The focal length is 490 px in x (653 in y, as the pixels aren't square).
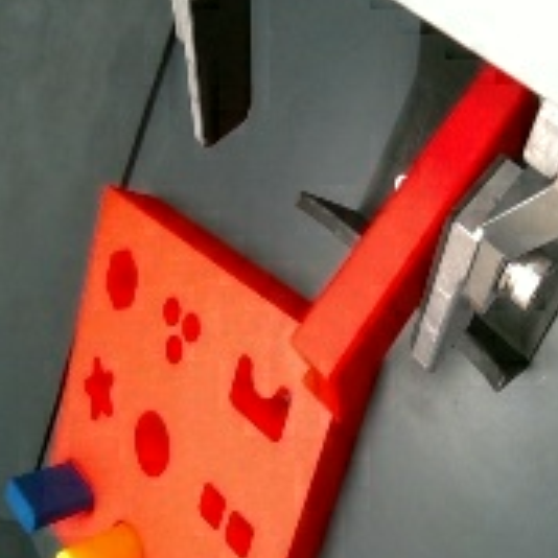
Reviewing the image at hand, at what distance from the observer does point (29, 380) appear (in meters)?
0.48

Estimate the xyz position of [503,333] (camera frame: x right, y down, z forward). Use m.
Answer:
(0.120, 0.022, 0.260)

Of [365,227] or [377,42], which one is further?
[377,42]

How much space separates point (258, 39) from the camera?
0.37 metres

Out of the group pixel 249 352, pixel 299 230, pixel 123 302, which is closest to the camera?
pixel 249 352

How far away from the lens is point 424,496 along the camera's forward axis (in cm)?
28.8

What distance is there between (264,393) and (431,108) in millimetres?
159

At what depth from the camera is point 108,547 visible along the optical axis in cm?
33.8

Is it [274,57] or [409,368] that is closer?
[409,368]

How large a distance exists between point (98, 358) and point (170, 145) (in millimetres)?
144

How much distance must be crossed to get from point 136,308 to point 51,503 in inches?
4.99

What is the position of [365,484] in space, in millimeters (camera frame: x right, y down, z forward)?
(55, 99, 309)

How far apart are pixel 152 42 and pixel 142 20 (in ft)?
0.05

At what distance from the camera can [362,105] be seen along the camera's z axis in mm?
318

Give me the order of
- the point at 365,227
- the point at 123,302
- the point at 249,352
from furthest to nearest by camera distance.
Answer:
the point at 123,302, the point at 249,352, the point at 365,227

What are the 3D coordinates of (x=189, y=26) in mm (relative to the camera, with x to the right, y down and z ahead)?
(-28, -59, 156)

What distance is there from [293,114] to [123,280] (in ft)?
0.54

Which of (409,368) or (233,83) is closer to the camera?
(233,83)

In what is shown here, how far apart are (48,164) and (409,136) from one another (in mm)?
305

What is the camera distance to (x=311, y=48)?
34.1cm

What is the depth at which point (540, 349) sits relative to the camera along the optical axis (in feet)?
0.84

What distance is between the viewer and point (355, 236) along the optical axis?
25.4 cm

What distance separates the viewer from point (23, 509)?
13.89 inches
